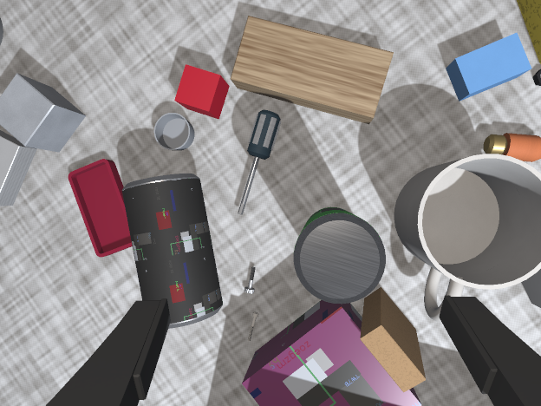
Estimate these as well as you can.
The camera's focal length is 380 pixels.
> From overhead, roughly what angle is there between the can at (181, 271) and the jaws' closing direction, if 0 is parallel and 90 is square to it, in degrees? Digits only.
80
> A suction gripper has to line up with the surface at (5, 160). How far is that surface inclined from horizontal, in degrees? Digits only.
0
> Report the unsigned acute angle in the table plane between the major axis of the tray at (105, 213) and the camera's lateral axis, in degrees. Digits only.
69
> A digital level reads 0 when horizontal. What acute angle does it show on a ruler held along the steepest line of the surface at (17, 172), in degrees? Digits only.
90
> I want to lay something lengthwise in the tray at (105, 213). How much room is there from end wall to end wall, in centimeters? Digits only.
8.1
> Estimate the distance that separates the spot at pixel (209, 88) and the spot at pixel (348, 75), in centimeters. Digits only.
11.8
